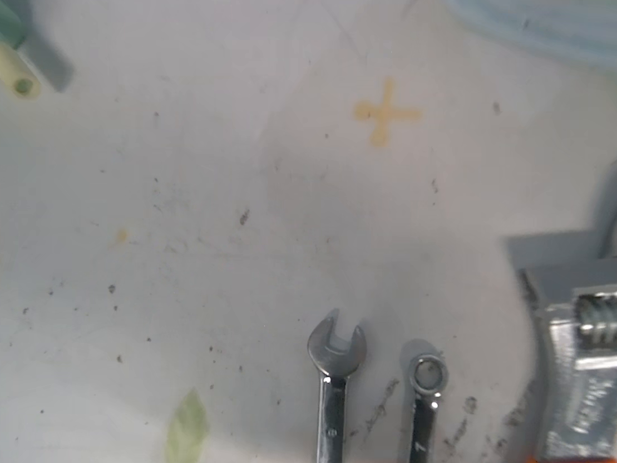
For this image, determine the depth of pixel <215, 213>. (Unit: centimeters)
approximately 15.0 cm
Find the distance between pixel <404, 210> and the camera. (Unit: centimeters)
approximately 13.1 cm
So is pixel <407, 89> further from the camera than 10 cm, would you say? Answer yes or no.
yes
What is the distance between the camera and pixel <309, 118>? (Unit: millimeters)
approximately 146 mm
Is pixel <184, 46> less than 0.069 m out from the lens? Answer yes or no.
no
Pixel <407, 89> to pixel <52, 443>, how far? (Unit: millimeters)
approximately 188 mm
